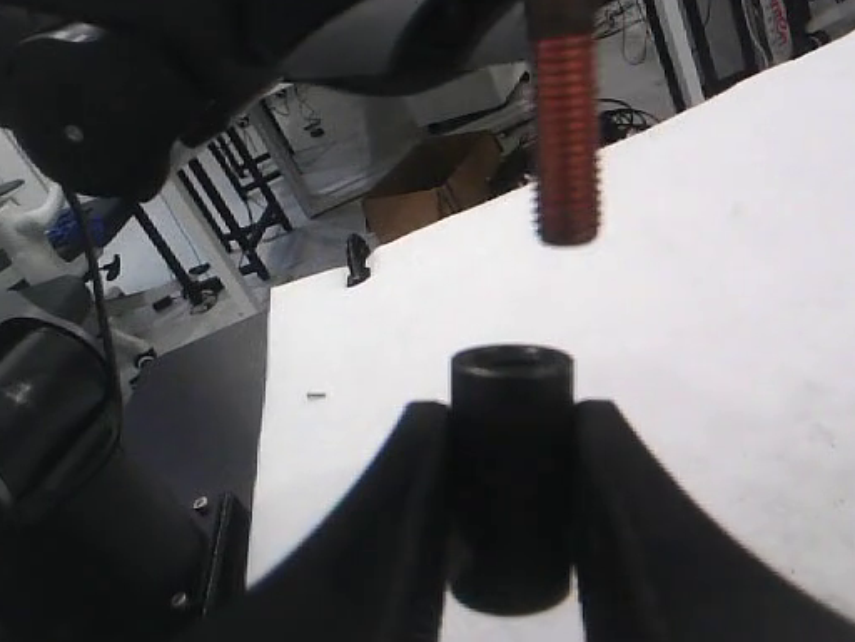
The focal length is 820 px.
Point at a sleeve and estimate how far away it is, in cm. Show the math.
Pixel: (513, 520)
Endpoints: (512, 345), (512, 616)
Span in the image = 616 - 345 = 271 px
Actual span ≈ 3.5 cm
Depth = focal length * actual span / span in the image = 820 * 3.5 / 271 = 10.6 cm
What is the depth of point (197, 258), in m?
2.775
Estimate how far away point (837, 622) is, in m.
0.067
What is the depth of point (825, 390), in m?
0.396
